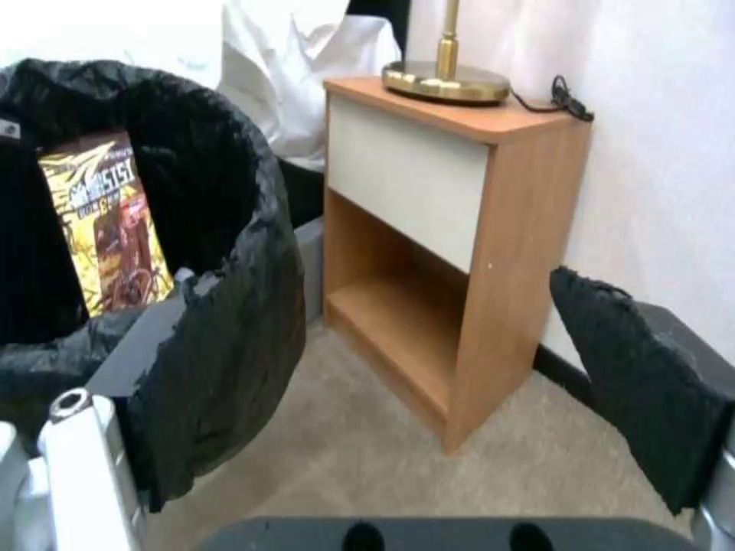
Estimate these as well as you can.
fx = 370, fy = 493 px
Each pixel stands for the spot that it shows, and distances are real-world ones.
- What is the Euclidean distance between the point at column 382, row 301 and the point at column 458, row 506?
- Approx. 396 millimetres
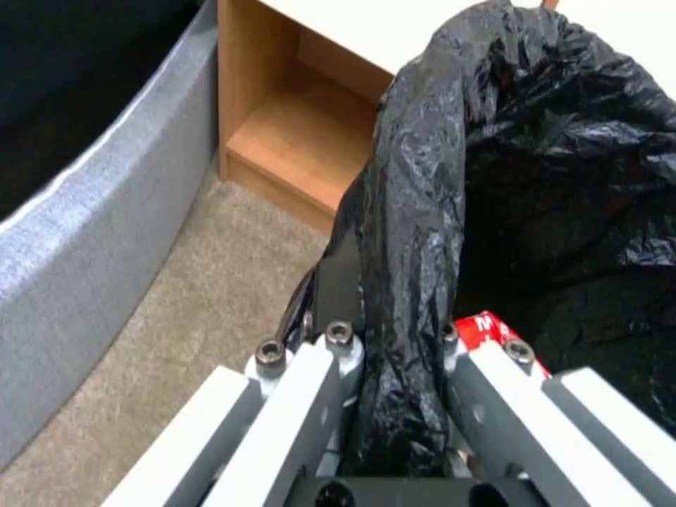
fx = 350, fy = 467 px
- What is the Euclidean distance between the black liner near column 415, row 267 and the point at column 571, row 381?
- Approx. 42 millimetres
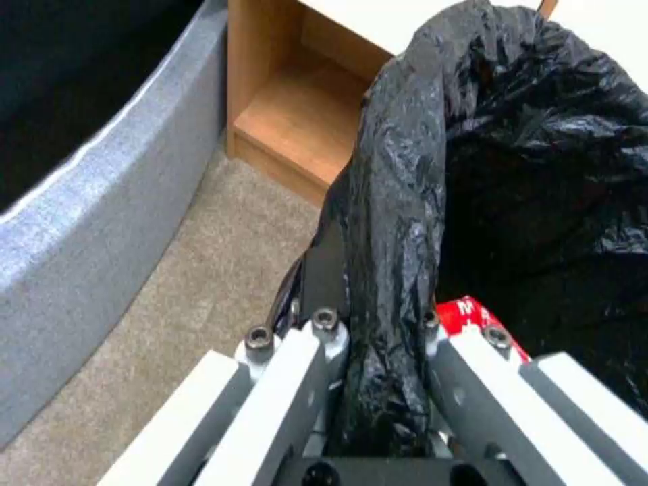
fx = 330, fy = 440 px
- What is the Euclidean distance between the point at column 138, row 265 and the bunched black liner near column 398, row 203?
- Approx. 472 millimetres
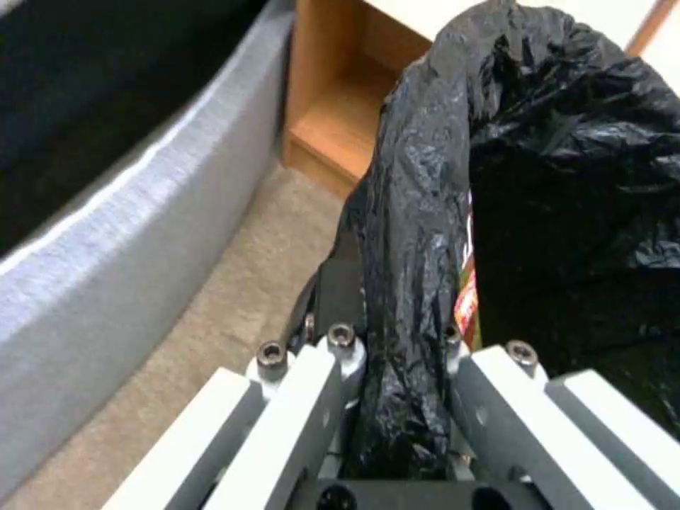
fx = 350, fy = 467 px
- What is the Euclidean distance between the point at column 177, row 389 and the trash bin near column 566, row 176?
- Approx. 456 millimetres
